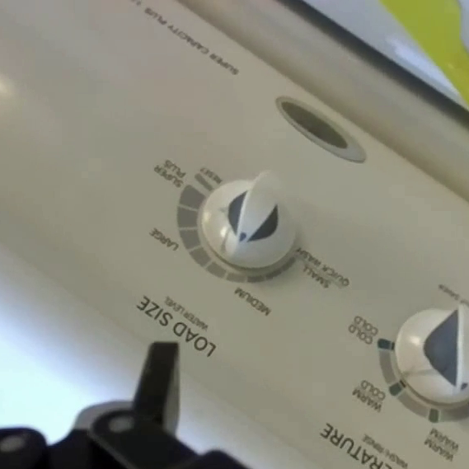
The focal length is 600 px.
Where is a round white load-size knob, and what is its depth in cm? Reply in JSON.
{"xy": [247, 223], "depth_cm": 22.7}
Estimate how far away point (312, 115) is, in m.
0.280
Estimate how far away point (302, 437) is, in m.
0.233
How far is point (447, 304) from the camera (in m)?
0.259
